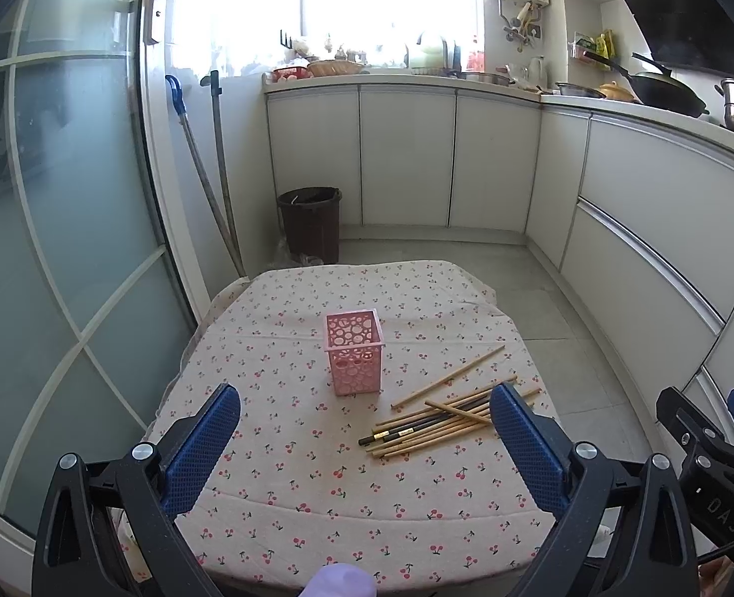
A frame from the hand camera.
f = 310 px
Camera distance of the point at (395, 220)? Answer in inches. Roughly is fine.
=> 55 inches
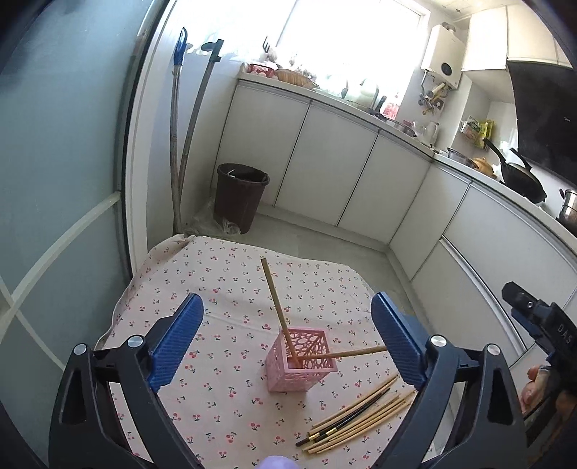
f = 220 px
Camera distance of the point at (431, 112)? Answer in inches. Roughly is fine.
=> 54 inches
